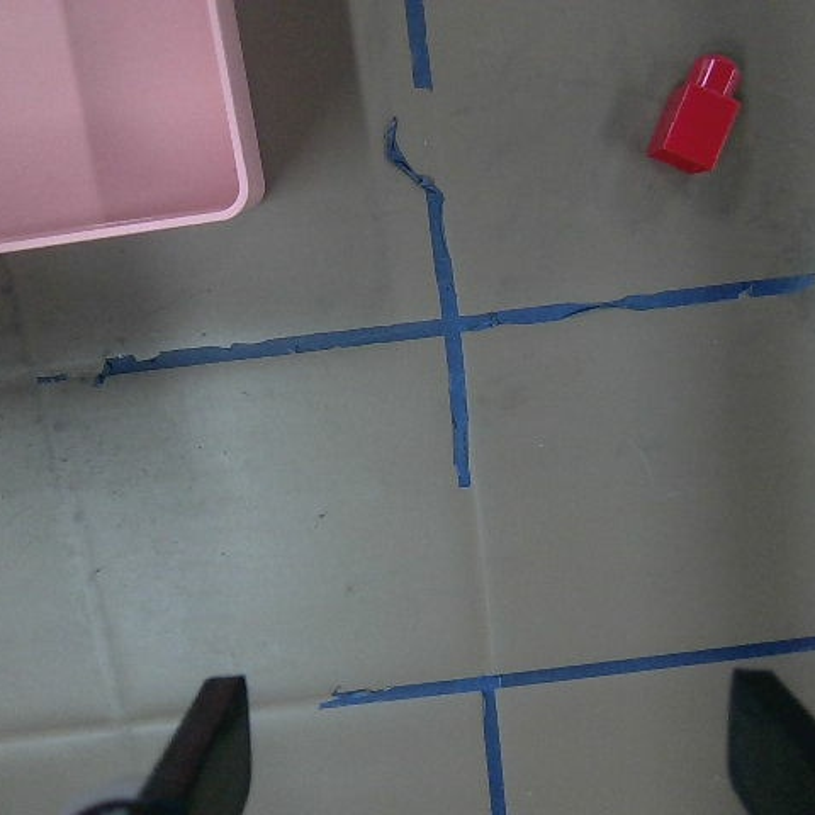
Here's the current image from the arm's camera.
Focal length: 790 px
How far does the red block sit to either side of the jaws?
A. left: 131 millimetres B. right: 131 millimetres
B
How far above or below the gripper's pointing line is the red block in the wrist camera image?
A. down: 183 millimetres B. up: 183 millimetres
B
